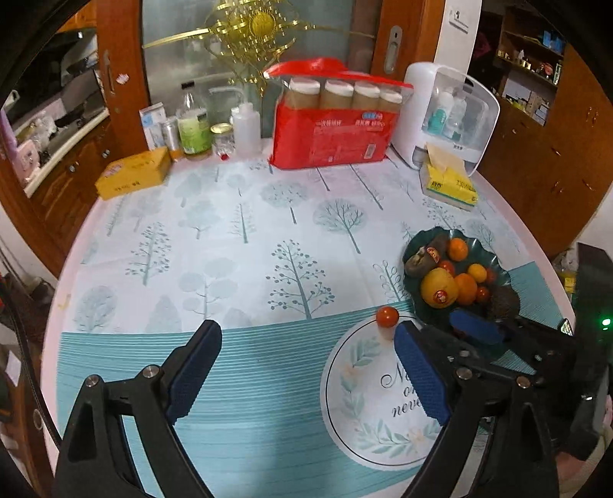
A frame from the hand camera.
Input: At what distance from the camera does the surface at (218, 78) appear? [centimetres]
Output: It's 44.0 cm away.
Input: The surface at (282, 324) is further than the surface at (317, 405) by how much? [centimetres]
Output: 5.5 cm.
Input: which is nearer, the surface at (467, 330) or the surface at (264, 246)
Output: Closer: the surface at (467, 330)
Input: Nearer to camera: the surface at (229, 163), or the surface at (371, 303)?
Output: I'd say the surface at (371, 303).
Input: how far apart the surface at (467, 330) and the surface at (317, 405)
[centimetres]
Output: It comes to 16.9 cm.
